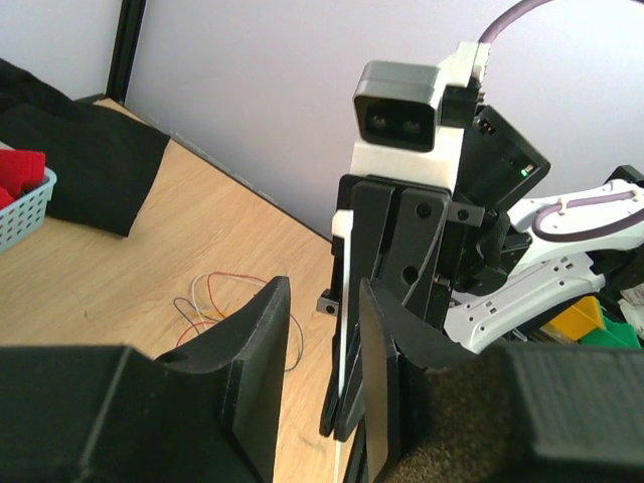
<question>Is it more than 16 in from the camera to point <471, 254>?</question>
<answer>no</answer>
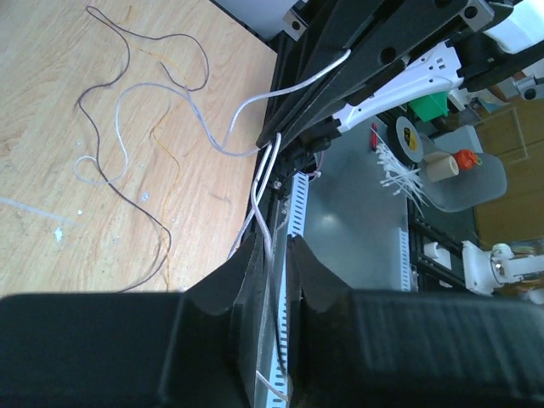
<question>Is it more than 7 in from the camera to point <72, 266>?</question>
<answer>yes</answer>
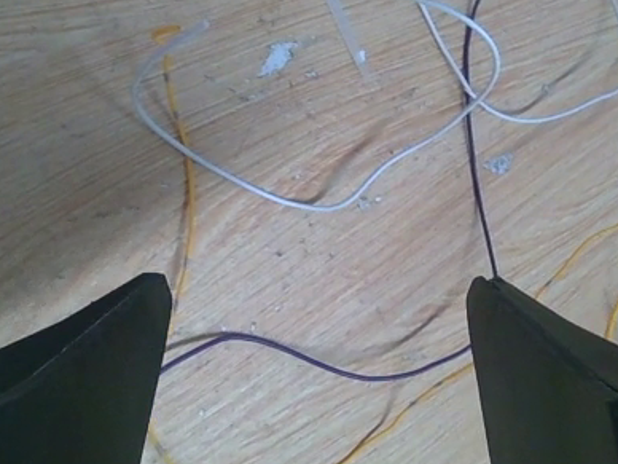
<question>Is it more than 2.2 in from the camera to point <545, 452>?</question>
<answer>yes</answer>
